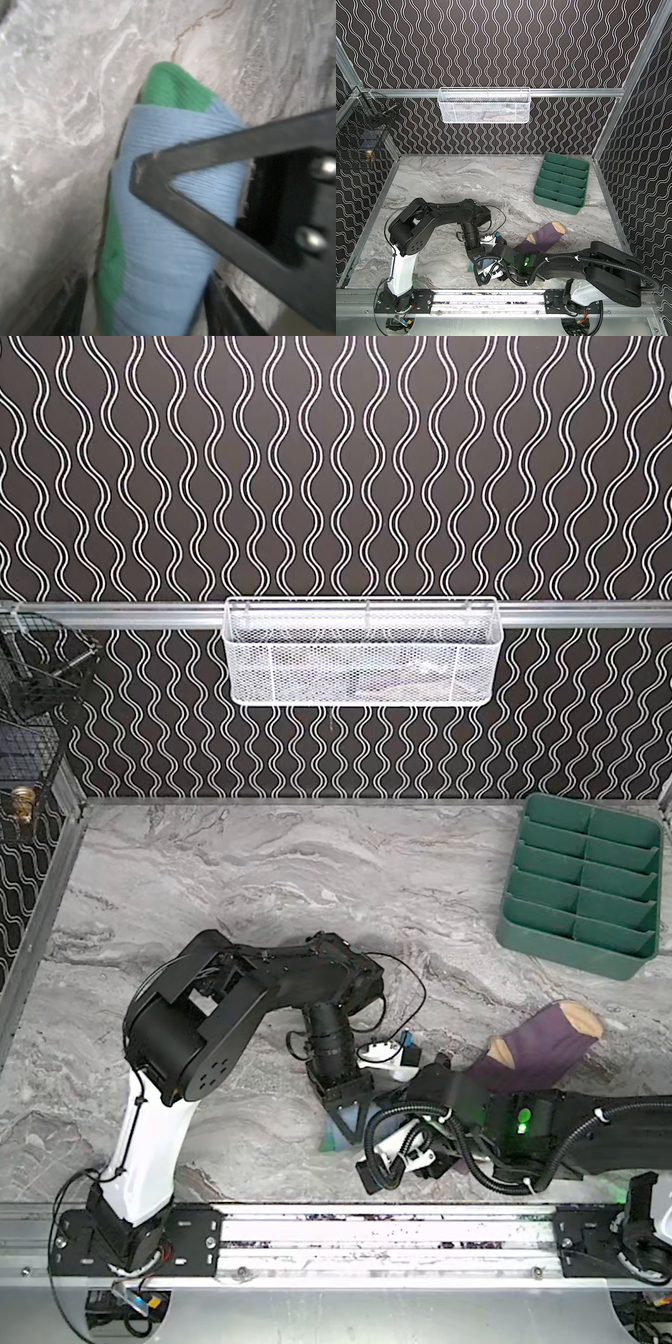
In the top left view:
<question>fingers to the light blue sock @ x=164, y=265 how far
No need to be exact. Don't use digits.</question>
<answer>two centimetres</answer>
